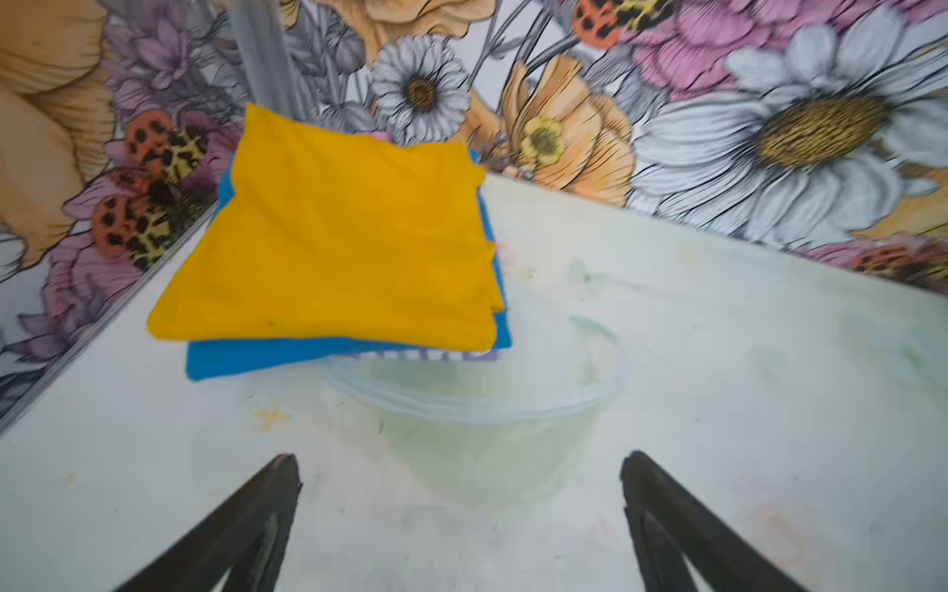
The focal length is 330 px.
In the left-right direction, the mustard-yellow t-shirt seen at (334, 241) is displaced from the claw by 10 centimeters left.
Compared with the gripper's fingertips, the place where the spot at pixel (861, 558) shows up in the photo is lower.
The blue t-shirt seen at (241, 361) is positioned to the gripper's left.
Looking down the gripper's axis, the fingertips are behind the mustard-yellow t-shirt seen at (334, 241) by 18 centimeters.
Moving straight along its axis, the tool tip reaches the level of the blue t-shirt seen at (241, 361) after 12 centimeters.
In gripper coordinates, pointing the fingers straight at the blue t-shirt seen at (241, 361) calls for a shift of 15 centimeters left and 6 centimeters down.
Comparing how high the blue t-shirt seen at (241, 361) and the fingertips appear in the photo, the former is higher.
